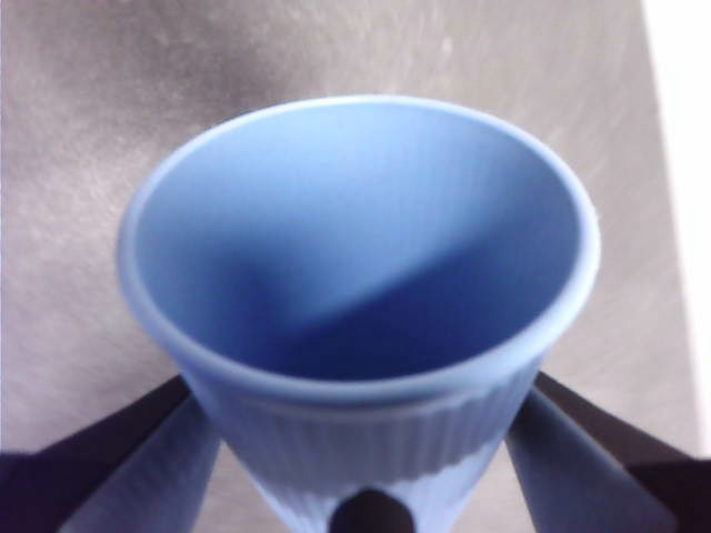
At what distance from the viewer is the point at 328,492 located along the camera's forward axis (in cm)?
7.9

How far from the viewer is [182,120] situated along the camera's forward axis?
0.213 meters

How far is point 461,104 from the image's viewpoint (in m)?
0.340

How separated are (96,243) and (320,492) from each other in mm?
152

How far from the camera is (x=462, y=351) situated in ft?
0.413

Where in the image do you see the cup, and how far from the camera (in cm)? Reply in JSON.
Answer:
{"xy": [356, 278], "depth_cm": 13.2}

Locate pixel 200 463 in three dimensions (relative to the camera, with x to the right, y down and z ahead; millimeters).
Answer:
(-38, 46, 117)

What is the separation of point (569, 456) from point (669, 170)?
613 millimetres

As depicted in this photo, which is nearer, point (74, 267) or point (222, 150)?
point (222, 150)

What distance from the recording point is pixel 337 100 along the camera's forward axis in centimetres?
10.5

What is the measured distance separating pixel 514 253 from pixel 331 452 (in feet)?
0.180

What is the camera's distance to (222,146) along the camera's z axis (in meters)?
0.097

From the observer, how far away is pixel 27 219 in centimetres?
17.6

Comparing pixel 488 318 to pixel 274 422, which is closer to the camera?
pixel 274 422

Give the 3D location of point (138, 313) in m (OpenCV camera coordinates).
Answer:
(-0.030, 0.006, 0.066)

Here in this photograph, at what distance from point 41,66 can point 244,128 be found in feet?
0.423

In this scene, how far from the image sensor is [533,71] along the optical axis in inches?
15.91
